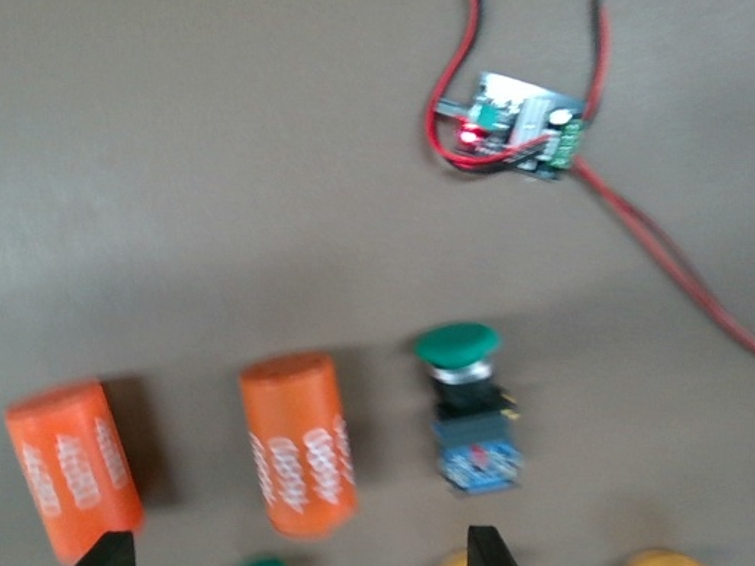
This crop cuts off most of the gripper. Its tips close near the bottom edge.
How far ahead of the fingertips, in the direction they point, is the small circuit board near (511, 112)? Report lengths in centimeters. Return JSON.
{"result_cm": 10}
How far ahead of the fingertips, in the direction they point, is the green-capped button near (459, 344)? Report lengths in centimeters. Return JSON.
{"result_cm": 10}
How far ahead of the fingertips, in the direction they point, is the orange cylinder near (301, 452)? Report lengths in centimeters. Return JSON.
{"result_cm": 9}
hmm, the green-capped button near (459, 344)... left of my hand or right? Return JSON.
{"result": "right"}
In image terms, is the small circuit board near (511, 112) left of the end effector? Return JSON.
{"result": false}
